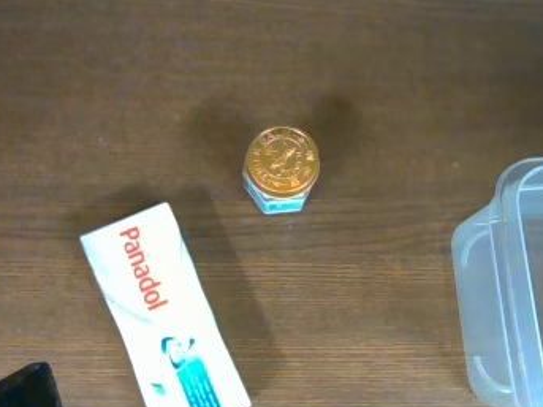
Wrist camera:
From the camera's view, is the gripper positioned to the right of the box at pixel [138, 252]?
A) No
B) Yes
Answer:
B
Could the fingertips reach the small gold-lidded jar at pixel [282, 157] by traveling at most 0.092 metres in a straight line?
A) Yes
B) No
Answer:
B
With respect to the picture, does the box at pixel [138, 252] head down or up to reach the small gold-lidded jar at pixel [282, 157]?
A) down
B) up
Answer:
B
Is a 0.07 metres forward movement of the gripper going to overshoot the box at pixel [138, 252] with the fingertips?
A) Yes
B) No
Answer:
B
